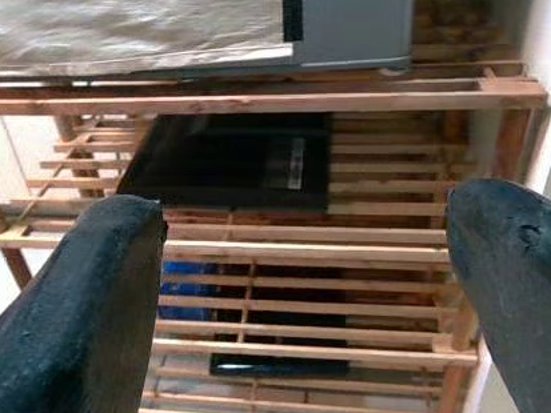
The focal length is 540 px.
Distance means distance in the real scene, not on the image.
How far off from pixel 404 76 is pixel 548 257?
0.451 m

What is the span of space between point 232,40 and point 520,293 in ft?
1.381

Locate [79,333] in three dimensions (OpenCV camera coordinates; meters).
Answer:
(-0.022, 0.014, 0.062)

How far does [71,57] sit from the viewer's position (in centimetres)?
49.6

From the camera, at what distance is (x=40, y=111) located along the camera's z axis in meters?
0.525

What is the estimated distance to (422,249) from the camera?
617 mm

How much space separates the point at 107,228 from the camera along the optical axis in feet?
0.257

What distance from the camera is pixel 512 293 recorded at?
0.080 meters

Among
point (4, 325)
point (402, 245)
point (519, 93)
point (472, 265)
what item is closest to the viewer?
point (4, 325)

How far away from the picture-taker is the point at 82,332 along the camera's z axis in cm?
6.2

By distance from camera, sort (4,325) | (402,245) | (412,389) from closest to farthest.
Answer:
(4,325), (402,245), (412,389)

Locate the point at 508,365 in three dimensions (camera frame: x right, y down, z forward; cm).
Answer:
(3.6, 2.4, 8.5)

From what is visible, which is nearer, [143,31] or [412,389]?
[143,31]

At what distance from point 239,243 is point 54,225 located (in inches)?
9.99

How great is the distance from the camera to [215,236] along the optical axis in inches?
25.54

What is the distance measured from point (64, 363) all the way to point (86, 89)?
0.513 meters

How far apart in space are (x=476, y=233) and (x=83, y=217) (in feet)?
0.209

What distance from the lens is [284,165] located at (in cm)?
67.1

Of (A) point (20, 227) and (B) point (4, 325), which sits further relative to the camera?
(A) point (20, 227)

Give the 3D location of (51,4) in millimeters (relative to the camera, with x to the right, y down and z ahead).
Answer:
(-202, -182, 464)

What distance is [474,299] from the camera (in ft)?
0.319

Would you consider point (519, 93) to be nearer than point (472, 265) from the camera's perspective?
No

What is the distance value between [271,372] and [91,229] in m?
0.871
